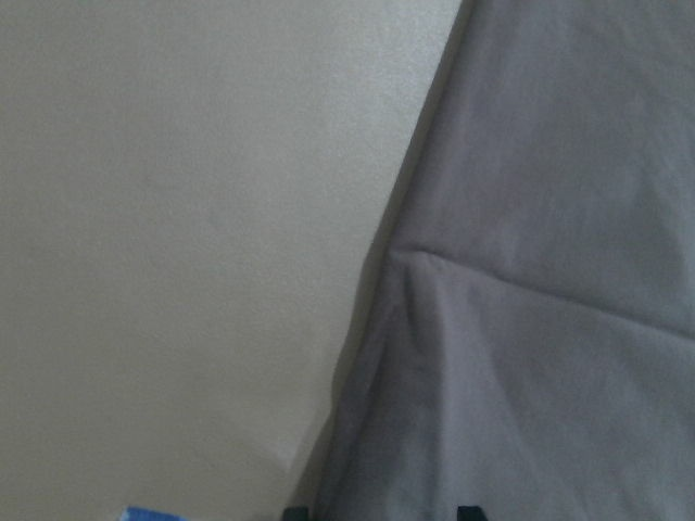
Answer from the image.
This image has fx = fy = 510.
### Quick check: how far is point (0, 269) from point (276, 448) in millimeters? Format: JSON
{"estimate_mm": 93}

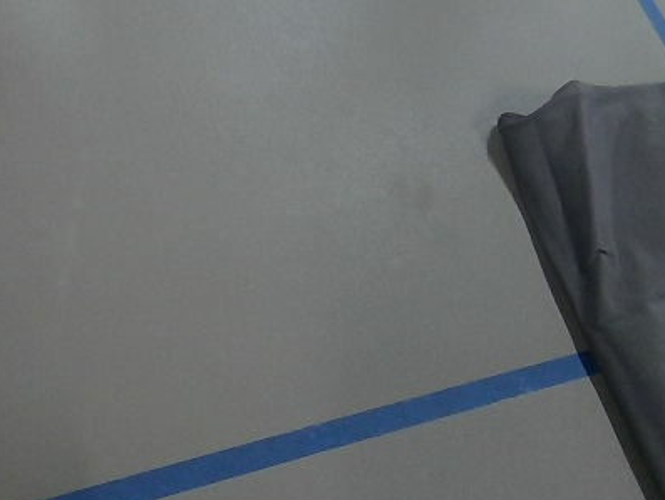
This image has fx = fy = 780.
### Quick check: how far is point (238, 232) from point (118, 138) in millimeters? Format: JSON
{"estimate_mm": 65}

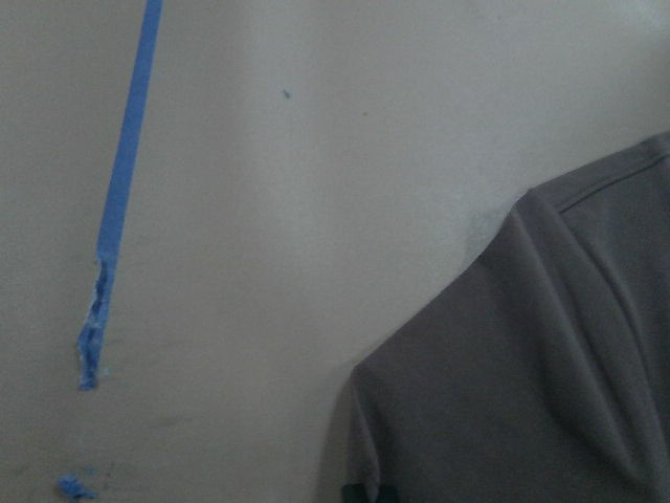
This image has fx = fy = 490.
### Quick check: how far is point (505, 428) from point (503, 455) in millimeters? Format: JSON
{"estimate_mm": 10}

